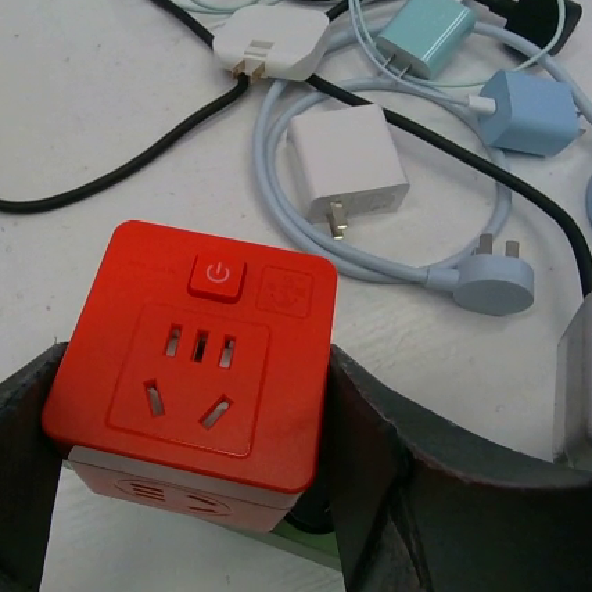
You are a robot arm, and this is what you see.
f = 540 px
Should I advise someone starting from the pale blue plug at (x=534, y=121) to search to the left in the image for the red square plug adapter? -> Yes
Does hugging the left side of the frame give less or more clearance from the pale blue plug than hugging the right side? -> More
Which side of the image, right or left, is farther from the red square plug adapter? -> Right
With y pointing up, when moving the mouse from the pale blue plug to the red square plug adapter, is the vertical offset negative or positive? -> Negative
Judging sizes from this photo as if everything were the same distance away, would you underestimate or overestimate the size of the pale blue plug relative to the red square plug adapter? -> Underestimate
